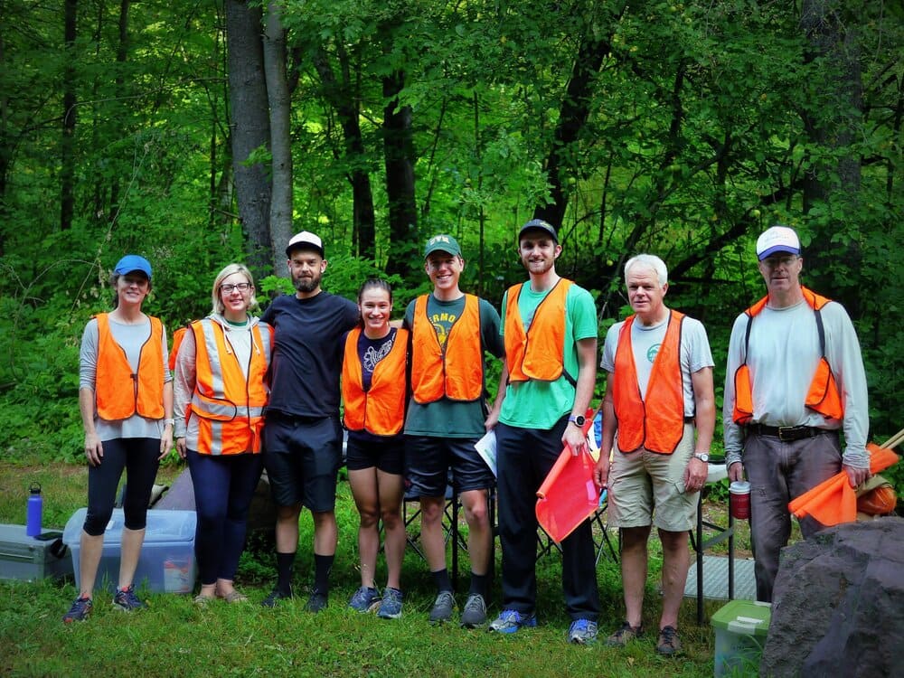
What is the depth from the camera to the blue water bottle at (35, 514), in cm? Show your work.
Edge pixels: (35, 484), (33, 538)
True size across the view ~ 33.1 cm
Size in the image = sqrt((35 - 33)**2 + (538 - 484)**2) = 54 px
Focal length ~ 900 px
Depth = focal length * true size / size in the image = 900 * 33.1 / 54 = 551.7 cm
